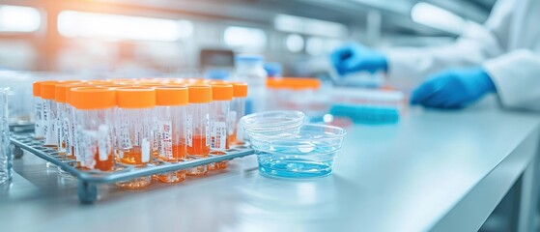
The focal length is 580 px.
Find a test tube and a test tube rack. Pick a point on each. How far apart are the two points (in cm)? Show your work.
Test tube: pixel (134, 130), depth ≈ 54.5 cm
Test tube rack: pixel (120, 170), depth ≈ 50.7 cm
Difference across the image ≈ 3.5 cm
Depth difference = 54.5 - 50.7 = 3.8 cm
Straight-line distance = sqrt(difference across the image^2 + depth difference^2) = sqrt(3.5^2 + 3.8^2) = 5.2 cm
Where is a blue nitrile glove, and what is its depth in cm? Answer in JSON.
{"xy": [453, 89], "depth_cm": 118.1}
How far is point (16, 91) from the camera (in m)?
0.74
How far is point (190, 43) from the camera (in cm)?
151.1
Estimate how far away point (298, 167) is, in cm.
59.6
